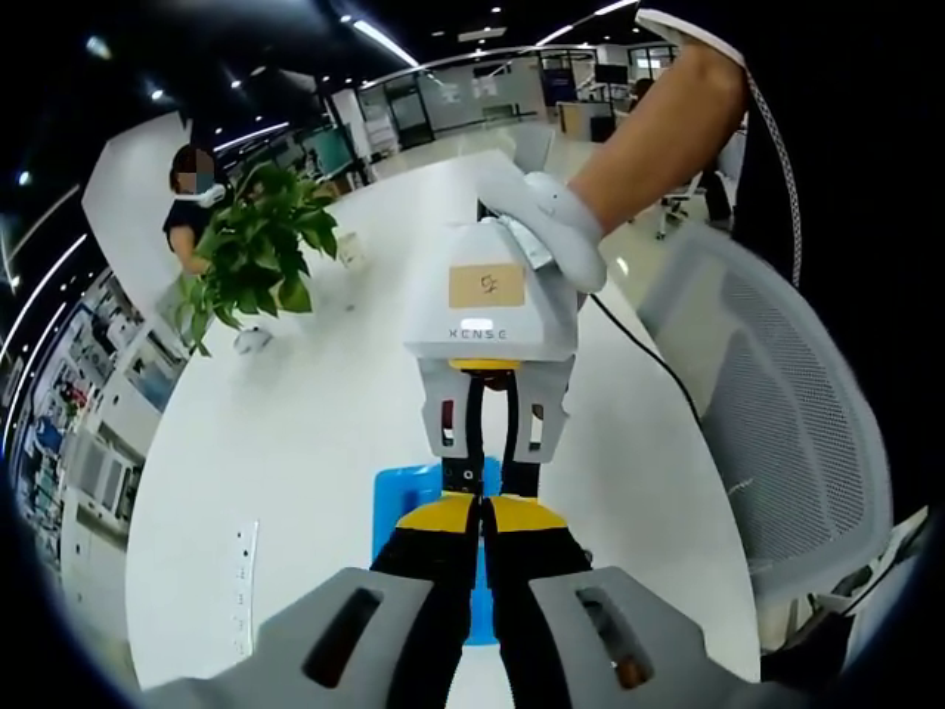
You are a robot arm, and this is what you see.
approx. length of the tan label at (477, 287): 2.5 centimeters
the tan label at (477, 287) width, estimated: 1.5 centimeters
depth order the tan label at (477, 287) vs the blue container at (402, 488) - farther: the blue container
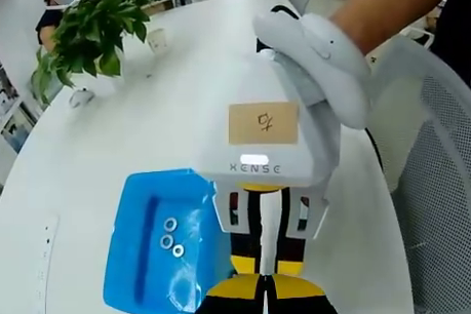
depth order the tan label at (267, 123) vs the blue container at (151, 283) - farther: the blue container
